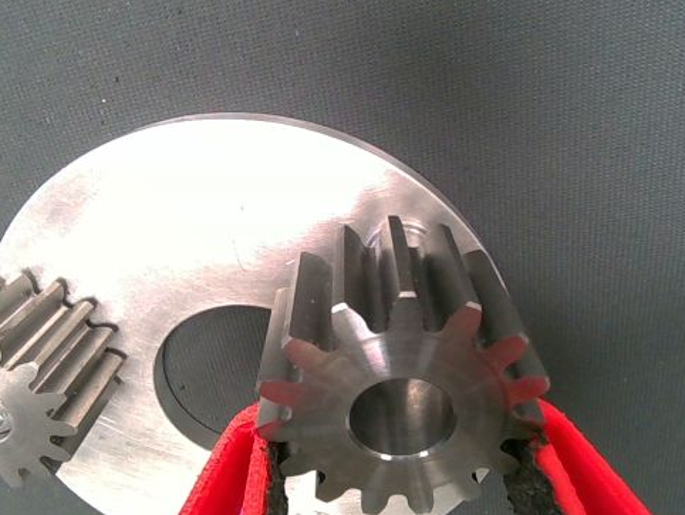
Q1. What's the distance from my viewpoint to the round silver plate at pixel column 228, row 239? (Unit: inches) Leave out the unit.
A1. 4.8

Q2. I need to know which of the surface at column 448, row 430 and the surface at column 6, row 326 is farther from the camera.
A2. surface at column 6, row 326

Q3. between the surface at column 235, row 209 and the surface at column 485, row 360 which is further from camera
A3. surface at column 235, row 209

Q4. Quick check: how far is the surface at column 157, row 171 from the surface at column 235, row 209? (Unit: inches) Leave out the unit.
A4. 0.7

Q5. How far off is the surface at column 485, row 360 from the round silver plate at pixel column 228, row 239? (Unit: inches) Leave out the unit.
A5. 2.7

